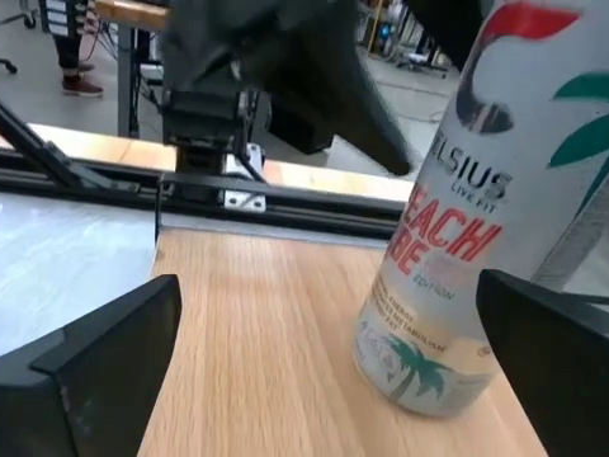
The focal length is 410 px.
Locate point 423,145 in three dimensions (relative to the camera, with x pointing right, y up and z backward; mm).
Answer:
(959, 676, -3392)

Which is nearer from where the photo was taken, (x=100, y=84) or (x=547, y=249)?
(x=547, y=249)

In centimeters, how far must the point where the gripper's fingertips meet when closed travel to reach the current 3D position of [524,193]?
5.9

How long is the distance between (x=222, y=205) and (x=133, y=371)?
42.4 cm

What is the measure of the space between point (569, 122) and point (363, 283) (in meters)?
0.15

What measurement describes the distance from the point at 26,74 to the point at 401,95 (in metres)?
3.37

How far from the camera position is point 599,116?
96 mm

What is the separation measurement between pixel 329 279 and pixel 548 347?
0.476ft

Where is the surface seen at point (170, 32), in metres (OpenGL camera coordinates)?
(-0.043, 0.063, -0.130)

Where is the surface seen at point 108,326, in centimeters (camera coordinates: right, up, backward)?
(-3.5, -1.8, -7.2)

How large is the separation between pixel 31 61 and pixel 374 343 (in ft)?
12.08

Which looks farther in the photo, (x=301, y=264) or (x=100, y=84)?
(x=100, y=84)

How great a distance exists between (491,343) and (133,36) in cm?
187.8

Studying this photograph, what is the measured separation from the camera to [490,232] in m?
0.12

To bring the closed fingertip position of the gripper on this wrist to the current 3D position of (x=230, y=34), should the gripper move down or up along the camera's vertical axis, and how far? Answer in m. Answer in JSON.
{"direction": "up", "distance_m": 0.074}

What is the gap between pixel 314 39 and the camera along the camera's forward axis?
127 mm

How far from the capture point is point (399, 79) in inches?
192.36

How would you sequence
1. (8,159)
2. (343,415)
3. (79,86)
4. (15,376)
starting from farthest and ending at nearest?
(79,86) → (8,159) → (343,415) → (15,376)

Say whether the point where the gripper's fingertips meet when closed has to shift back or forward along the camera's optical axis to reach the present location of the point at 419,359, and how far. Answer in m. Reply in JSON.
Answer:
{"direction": "forward", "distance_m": 0.042}

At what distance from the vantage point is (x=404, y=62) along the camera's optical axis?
207.28 inches

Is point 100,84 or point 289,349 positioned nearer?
point 289,349

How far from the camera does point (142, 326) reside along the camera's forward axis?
82mm

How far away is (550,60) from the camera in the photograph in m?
0.10

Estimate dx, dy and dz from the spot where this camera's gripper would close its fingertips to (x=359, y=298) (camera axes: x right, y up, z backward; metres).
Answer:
(0.023, -0.019, -0.109)

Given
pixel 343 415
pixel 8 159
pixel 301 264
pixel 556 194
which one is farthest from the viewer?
pixel 8 159

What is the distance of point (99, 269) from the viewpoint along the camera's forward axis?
0.39 meters

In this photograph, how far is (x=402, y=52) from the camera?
206.13 inches
